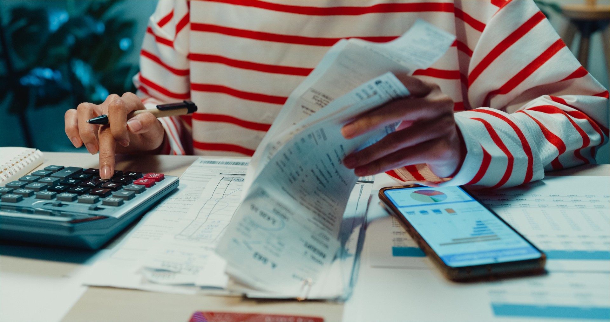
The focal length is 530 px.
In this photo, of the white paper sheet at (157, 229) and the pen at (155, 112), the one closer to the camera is the white paper sheet.
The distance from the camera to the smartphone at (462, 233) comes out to 388mm.
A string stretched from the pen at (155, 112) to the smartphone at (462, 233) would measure 379mm.
